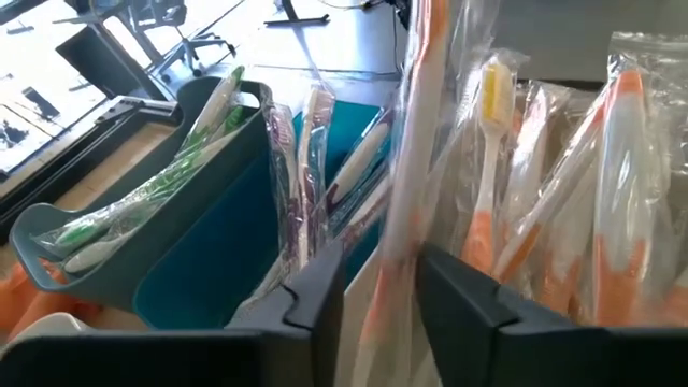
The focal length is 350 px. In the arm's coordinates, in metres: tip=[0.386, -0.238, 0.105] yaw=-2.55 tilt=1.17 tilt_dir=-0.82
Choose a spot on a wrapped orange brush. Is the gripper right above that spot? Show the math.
Wrapped orange brush: pixel (414, 141)
Going straight down, the gripper lands at: (407, 292)
Offset right in the image ≈ 0.018 m
Offset up in the image ≈ 0.016 m
Image right, in the arm's axes = (cos(yaw), sin(yaw)) = (cos(-2.55), sin(-2.55)) = (-0.830, -0.558)
Image up, in the arm's axes = (-sin(yaw), cos(yaw)) = (0.558, -0.830)
Move = offset right * image right + offset up * image up = 0.018 * (-0.830, -0.558) + 0.016 * (0.558, -0.830) = (-0.006, -0.023) m
Target = tip + move = (0.386, -0.238) + (-0.006, -0.023) = (0.380, -0.261) m
Distance to move = sqrt((-0.006)^2 + (-0.023)^2) = 0.024 m
Lined up (within 0.02 m)? 0.024 >= 0.02, so no
